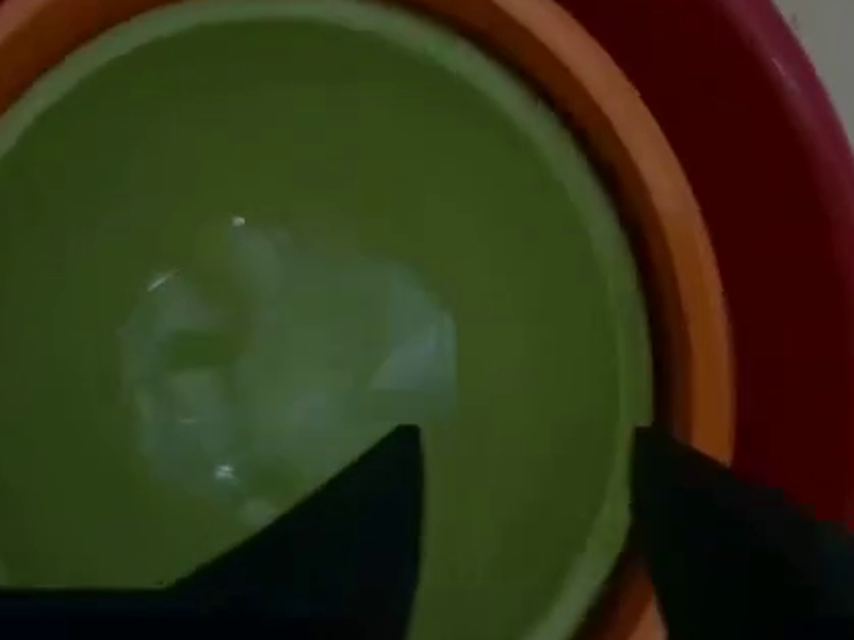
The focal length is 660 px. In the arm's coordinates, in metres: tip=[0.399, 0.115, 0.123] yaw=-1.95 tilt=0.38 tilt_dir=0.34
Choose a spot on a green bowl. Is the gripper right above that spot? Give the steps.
Green bowl: at (278, 253)
Spot straight below the gripper: (560, 396)
Error right in the image ≈ -0.082 m
Error up in the image ≈ 0.036 m
Image right, in the arm's axes = (cos(yaw), sin(yaw)) = (cos(-1.95), sin(-1.95)) = (-0.370, -0.929)
Image up, in the arm's axes = (-sin(yaw), cos(yaw)) = (0.929, -0.370)
Move = error right · image right + error up · image up = -0.082 · (-0.370, -0.929) + 0.036 · (0.929, -0.370) = (0.064, 0.063) m
Target = tip + move = (0.399, 0.115) + (0.064, 0.063) = (0.463, 0.178) m
Length of the move = √(0.064² + 0.063²) = 0.090 m
Lined up (within 0.02 m)? 0.090 ≥ 0.02, so no
